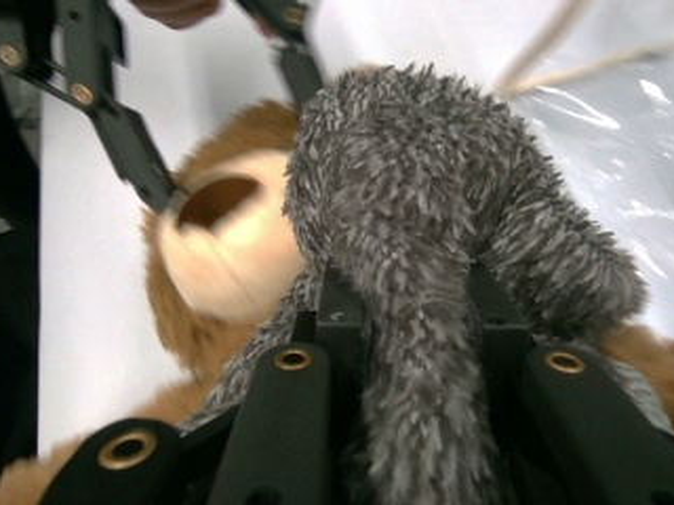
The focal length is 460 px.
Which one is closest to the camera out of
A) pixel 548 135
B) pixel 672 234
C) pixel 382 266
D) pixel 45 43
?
pixel 382 266

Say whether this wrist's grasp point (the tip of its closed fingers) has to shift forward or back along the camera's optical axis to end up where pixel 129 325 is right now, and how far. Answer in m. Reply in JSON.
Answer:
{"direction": "forward", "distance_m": 0.132}

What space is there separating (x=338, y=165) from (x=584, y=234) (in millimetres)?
53

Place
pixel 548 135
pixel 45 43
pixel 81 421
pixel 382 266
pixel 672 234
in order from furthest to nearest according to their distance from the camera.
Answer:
pixel 548 135, pixel 672 234, pixel 81 421, pixel 45 43, pixel 382 266

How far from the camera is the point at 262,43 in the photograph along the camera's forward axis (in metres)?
0.336

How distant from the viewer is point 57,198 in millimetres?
284

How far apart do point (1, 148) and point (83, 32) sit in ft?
1.210

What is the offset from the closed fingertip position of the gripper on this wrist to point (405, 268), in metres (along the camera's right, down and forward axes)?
(-0.002, -0.004, -0.034)

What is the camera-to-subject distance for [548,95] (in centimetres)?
30.1

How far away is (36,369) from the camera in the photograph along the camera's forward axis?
0.325 metres

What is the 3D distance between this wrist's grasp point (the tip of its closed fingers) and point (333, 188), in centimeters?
2.9

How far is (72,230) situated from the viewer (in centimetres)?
27.3

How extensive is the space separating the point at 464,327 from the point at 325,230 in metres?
0.035

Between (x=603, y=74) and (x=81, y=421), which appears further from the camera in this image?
(x=603, y=74)

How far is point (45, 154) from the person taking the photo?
30.0 cm

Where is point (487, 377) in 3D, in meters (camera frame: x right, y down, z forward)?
(0.024, 0.020, 0.073)

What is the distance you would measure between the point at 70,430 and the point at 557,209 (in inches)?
9.18

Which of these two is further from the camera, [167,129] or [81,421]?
[167,129]

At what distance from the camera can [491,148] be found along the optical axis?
0.327 feet

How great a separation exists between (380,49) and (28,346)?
1.073 feet

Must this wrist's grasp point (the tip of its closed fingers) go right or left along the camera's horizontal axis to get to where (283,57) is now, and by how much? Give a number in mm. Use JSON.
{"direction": "left", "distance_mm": 32}

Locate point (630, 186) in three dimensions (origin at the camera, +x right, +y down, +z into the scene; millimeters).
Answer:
(176, -40, 266)

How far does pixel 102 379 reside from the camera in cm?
23.2

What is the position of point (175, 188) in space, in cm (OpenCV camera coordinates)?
(-5.6, -2.2, 16.1)

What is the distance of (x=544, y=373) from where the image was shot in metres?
0.064

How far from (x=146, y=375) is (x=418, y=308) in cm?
19.9

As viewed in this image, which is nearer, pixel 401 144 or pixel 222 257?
pixel 401 144
